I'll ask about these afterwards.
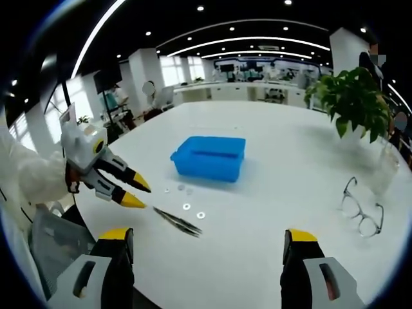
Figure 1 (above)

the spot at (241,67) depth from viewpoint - 169.8 inches
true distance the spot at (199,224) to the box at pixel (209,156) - 8.2 inches
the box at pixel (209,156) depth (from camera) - 15.4 inches
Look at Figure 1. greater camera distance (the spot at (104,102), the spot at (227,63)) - the spot at (227,63)
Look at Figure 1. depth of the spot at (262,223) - 8.2 inches
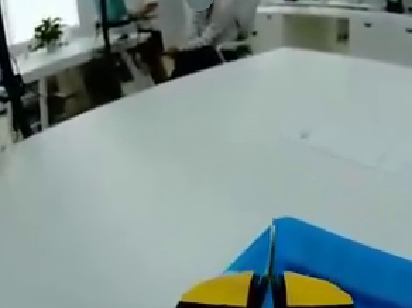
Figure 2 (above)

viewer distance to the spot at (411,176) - 12.2 inches
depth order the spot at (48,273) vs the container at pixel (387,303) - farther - the spot at (48,273)
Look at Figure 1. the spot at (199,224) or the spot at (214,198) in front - the spot at (199,224)
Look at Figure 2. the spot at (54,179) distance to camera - 17.2 inches
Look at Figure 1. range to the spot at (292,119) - 22.5 inches
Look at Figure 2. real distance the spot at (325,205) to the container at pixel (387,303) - 5.5 inches
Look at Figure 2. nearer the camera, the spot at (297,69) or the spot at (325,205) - the spot at (325,205)
